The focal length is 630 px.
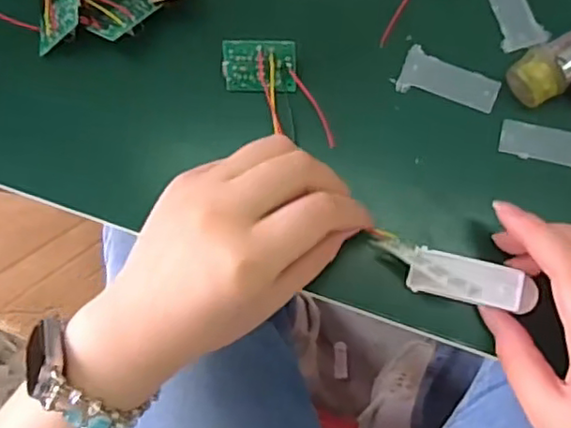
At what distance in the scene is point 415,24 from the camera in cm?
31.9

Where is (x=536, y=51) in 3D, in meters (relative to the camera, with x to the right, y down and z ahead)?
(0.117, -0.076, 0.293)

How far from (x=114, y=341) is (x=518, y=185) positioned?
20.0 centimetres

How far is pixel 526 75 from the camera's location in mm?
290

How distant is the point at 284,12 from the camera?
325mm

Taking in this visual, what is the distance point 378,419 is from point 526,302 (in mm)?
478

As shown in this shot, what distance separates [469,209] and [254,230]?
0.119 meters

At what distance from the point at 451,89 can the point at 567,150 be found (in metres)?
0.063

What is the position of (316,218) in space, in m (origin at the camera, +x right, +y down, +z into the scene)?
(0.013, 0.002, 0.251)

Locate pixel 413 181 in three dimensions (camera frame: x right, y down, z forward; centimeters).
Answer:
(6.3, -1.6, 31.0)

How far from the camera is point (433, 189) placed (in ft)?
1.013

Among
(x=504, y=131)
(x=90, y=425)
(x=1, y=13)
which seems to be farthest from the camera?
(x=1, y=13)

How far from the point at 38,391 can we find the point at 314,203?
141 mm

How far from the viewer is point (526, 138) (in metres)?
0.305

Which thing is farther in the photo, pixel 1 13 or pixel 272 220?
pixel 1 13

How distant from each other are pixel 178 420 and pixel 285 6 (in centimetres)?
31.4

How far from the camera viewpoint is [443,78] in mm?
313

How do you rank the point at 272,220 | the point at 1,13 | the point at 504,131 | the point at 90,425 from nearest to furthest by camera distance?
the point at 272,220
the point at 90,425
the point at 504,131
the point at 1,13

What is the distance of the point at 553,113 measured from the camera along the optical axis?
0.305 m

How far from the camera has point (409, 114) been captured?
0.314 m

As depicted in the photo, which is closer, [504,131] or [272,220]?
[272,220]

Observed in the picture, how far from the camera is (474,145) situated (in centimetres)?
30.7
